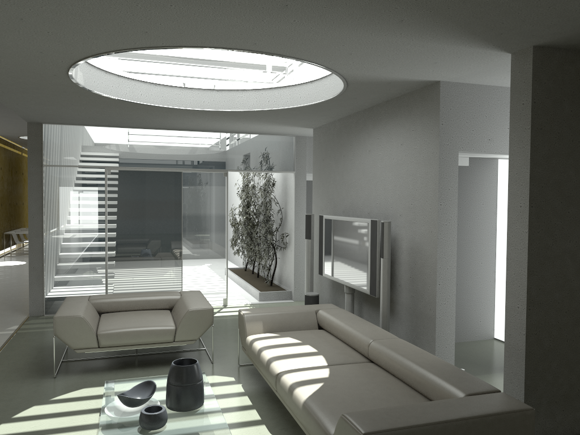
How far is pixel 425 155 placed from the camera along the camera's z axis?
4.56m

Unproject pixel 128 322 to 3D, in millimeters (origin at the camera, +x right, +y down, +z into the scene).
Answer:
(-1601, 1044, 4991)

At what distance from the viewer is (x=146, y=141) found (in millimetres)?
7432

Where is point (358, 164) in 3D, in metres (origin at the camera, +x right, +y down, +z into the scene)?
(0.80, -0.62, 5.90)

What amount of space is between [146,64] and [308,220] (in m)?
2.92

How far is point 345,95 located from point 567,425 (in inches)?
132

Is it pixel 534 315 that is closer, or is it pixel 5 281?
pixel 534 315

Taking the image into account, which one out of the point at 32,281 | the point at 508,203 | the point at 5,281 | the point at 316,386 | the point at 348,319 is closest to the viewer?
the point at 316,386

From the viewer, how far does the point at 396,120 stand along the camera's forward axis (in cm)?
506

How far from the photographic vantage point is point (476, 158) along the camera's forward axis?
15.4ft

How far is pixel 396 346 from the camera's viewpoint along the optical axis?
3707 mm

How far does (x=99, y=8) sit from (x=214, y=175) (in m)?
4.98

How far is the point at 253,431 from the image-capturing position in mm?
3599

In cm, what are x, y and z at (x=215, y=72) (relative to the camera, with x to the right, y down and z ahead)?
(-77, -150, 520)

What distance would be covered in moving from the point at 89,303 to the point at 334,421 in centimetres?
345

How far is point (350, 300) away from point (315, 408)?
279 cm

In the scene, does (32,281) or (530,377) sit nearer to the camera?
(530,377)

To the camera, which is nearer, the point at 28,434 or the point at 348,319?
the point at 28,434

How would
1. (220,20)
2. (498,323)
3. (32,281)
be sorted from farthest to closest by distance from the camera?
(32,281)
(498,323)
(220,20)

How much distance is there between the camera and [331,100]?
5249mm

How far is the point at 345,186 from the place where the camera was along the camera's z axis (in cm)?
626

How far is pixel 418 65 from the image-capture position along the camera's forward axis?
12.7 ft

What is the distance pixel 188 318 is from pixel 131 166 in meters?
3.26
